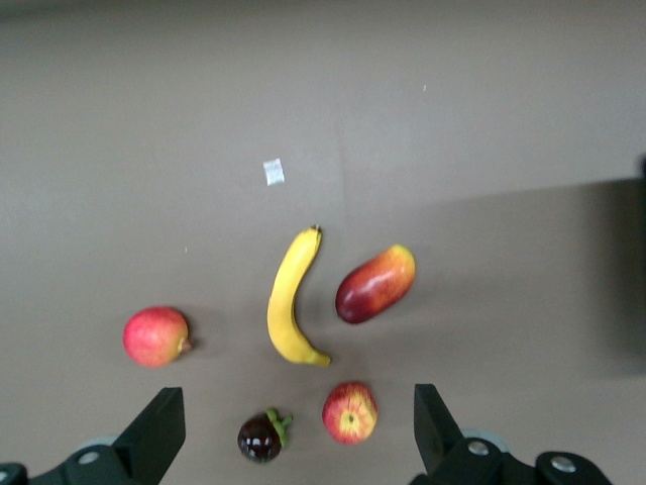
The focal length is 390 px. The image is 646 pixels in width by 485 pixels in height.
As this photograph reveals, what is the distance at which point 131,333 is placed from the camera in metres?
0.487

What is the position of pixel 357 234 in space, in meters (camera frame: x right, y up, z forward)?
(0.043, 0.016, 0.532)

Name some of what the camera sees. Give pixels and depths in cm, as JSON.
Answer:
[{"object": "apple", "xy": [350, 412], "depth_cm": 48.9}, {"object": "small pale tag", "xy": [272, 172], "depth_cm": 52.9}]

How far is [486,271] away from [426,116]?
22.2cm

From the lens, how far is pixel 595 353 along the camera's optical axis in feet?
1.738

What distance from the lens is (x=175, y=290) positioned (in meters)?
0.551

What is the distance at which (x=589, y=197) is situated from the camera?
1.685 ft

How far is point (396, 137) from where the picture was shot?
1.701 feet

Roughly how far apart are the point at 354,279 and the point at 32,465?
0.563 m

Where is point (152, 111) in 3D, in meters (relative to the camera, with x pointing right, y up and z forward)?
(-0.236, 0.184, 0.530)

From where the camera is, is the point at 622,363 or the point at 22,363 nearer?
the point at 622,363

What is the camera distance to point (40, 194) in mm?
547

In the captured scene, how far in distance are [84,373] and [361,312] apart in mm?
419

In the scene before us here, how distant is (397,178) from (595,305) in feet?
1.046

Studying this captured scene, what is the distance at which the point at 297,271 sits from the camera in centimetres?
50.3

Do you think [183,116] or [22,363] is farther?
[22,363]

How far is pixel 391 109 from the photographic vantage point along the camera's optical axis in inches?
20.30

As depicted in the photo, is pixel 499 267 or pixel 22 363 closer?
pixel 499 267
